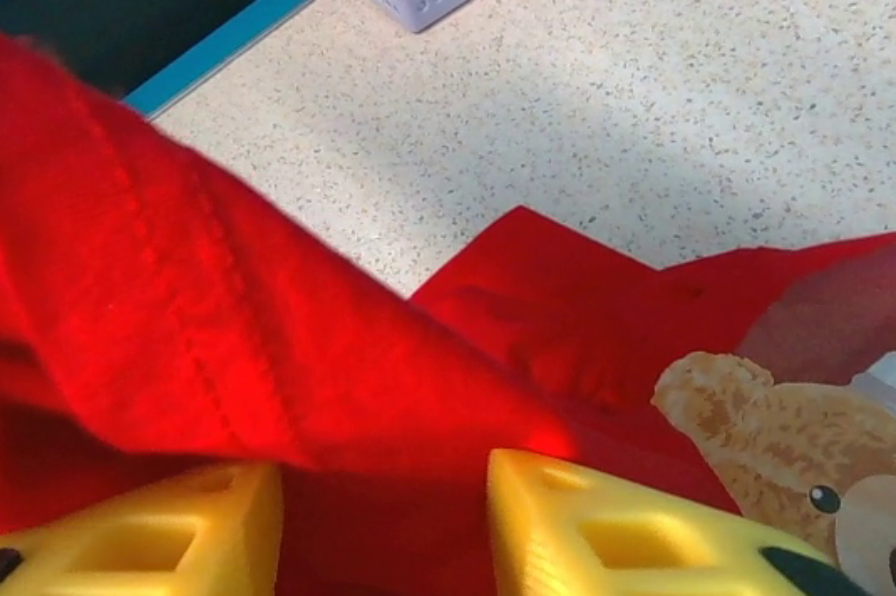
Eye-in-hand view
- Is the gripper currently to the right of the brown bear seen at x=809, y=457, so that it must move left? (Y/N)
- N
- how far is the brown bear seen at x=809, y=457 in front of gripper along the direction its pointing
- 0.121 m forward.
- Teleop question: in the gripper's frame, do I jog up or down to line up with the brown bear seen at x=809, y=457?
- Down.
